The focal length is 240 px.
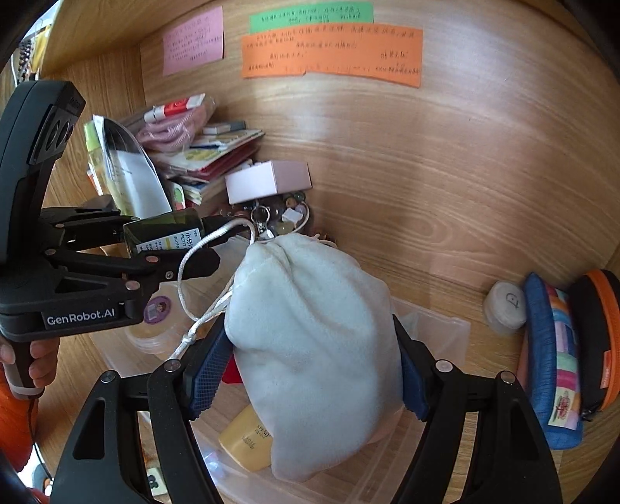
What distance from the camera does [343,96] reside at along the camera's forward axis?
0.206 metres

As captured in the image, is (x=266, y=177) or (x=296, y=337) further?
(x=266, y=177)

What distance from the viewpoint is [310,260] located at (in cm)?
9.5

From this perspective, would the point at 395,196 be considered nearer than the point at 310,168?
Yes

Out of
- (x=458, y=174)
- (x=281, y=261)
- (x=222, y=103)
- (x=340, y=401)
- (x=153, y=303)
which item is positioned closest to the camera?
(x=340, y=401)

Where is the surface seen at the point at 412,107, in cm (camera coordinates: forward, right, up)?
(18.1, 10.3, 14.5)

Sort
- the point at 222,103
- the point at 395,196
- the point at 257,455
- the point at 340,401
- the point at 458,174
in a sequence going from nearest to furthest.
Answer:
the point at 340,401
the point at 257,455
the point at 458,174
the point at 395,196
the point at 222,103

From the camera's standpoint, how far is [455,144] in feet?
0.593

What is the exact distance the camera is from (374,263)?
299 mm

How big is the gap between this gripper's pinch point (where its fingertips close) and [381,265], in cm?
19.5

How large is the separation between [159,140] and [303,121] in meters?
0.179

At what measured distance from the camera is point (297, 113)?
0.791 ft

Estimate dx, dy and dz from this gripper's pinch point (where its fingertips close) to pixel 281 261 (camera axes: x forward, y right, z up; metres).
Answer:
(-0.034, -0.011, 0.035)

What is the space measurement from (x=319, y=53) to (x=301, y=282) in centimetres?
23.9

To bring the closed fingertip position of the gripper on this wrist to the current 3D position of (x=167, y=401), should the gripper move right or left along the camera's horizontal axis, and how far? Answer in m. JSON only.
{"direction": "left", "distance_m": 0.042}

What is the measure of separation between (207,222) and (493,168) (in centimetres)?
26.3

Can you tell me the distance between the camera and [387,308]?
9.4 centimetres

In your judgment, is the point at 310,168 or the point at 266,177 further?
the point at 310,168

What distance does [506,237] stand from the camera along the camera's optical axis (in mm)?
201

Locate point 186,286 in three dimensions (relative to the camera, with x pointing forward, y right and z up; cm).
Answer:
(26.8, -14.8, -3.6)

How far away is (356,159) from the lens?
0.246 metres

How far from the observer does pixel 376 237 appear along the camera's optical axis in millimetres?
292

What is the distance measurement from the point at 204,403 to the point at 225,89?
13.59 inches

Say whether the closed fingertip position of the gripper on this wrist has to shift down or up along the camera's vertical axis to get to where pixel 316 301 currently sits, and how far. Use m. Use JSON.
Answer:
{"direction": "up", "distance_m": 0.020}

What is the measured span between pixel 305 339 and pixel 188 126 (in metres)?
0.264

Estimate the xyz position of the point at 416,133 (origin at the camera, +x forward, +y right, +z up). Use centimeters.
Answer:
(19.6, 10.9, 12.3)

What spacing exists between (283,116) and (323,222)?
0.485 ft
